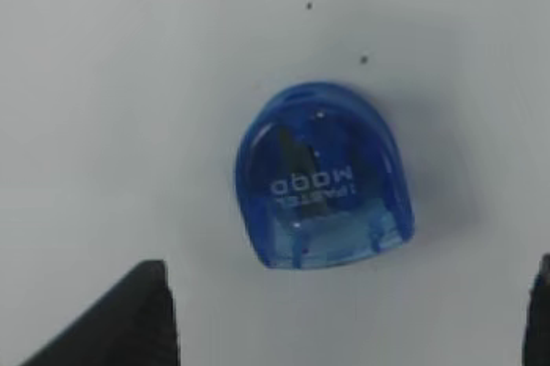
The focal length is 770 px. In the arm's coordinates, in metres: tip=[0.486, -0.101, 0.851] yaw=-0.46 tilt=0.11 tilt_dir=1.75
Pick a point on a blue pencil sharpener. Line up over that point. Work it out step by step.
Blue pencil sharpener: at (322, 176)
Spot straight below the gripper: (358, 166)
Offset right in the image ~ -0.008 m
Offset up in the image ~ -0.002 m
Image right, in the arm's axes = (cos(yaw), sin(yaw)) = (cos(-0.46), sin(-0.46)) = (0.896, -0.444)
Image up, in the arm's axes = (-sin(yaw), cos(yaw)) = (0.444, 0.896)
Move = offset right * image right + offset up * image up = -0.008 * (0.896, -0.444) + (-0.002) * (0.444, 0.896) = (-0.008, 0.002) m
Goal = tip + move = (0.486, -0.101) + (-0.008, 0.002) = (0.478, -0.099) m
Distance to move = sqrt((-0.008)**2 + 0.002**2) = 0.008 m
Lined up before moving (within 0.02 m)? 0.008 < 0.02, so yes
